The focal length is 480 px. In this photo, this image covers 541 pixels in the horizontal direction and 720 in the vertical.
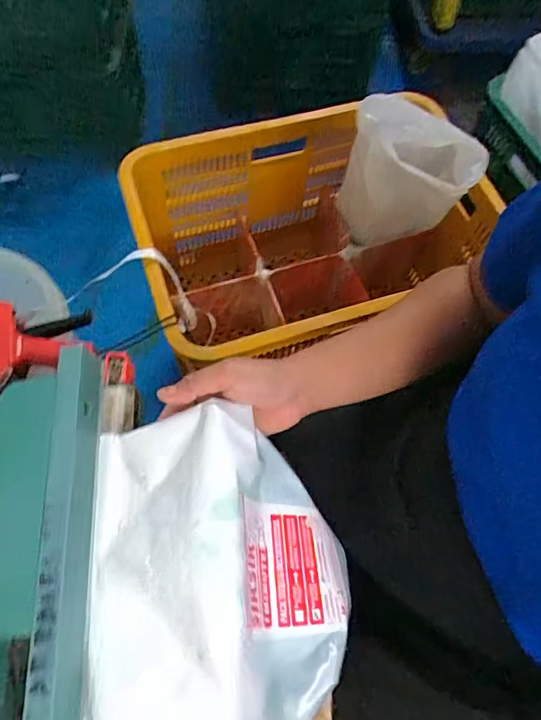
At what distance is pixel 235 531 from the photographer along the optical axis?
1.081 feet

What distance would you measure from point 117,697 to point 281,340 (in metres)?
0.398

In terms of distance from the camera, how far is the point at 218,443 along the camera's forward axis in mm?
364

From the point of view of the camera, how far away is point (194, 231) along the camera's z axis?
881 millimetres

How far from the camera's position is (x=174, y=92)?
0.629 meters

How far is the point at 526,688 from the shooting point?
1.203 ft

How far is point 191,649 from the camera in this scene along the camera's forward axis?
0.953 ft

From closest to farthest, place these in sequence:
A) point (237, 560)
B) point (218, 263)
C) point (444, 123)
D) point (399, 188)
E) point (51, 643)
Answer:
point (51, 643), point (237, 560), point (444, 123), point (399, 188), point (218, 263)

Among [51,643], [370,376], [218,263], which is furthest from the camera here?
[218,263]

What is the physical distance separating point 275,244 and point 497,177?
0.418 m

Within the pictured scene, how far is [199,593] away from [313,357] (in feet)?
0.651

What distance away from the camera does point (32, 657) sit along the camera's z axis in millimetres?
276

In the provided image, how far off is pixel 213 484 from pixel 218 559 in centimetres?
5.1

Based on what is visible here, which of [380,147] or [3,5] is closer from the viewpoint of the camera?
[380,147]

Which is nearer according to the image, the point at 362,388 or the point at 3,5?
the point at 362,388

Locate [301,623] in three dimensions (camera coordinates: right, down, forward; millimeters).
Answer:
(23, 199, 358)

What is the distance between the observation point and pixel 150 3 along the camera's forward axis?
40.1 centimetres

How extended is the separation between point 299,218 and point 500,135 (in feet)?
1.214

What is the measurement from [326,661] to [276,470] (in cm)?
14.6

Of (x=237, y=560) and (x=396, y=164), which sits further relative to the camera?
(x=396, y=164)

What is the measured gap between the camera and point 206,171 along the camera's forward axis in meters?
0.763

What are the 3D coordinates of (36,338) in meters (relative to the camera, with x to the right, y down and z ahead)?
(-0.283, -0.026, 0.576)

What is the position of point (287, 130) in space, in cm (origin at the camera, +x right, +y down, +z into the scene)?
(2.7, -36.2, 74.9)
